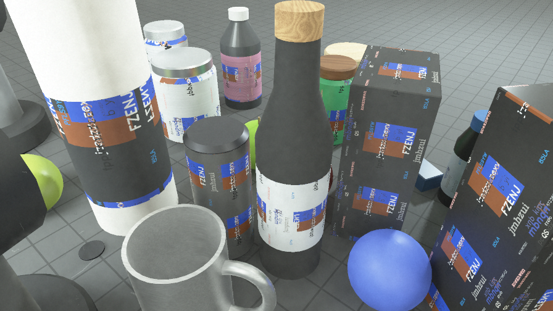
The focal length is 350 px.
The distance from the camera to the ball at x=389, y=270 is 262mm.
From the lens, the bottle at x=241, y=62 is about 535mm away.
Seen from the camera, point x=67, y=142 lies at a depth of 305mm.
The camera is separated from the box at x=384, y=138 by 282mm.
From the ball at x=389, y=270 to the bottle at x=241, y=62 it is 382mm.
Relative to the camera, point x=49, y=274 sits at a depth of 288mm.
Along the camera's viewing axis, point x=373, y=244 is 278mm out.
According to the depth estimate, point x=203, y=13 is 1075mm from the camera.
